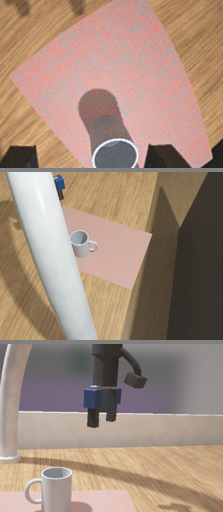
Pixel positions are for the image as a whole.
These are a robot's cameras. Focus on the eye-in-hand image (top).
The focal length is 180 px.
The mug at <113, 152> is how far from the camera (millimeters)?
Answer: approximately 307 millimeters
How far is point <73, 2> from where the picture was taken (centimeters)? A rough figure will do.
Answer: approximately 27 centimeters
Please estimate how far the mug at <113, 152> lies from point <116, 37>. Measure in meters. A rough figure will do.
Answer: approximately 0.20 meters
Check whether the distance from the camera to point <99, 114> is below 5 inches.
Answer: no
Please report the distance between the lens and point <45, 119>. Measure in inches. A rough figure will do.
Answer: approximately 12 inches
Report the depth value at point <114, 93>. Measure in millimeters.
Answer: approximately 312 millimeters
